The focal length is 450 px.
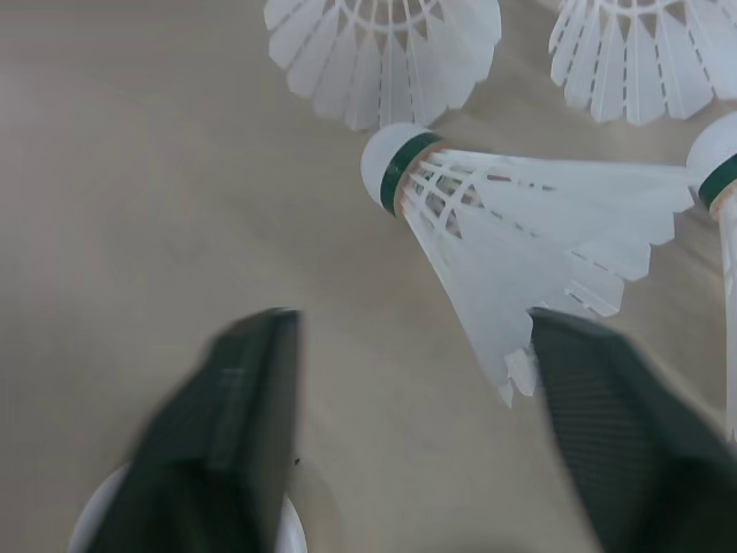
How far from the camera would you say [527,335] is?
0.327 ft

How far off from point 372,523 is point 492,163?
11.5cm

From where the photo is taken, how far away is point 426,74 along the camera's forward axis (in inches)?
6.61

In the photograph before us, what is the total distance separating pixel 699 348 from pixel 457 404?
7.5 cm

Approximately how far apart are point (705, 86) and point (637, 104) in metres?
0.019

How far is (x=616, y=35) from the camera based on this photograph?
0.481 ft

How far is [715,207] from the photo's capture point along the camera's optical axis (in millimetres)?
141

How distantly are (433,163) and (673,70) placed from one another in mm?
83

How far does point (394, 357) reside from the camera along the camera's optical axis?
0.144 m

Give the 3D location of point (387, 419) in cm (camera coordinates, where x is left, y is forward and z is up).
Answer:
(-0.5, 14.0, -4.4)

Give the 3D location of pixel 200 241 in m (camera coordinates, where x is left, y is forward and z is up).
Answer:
(0.063, 0.168, 0.013)

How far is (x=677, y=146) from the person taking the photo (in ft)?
0.495

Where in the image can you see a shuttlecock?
[521,232]

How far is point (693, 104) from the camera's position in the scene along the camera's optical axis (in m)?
0.142

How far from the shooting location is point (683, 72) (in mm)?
142
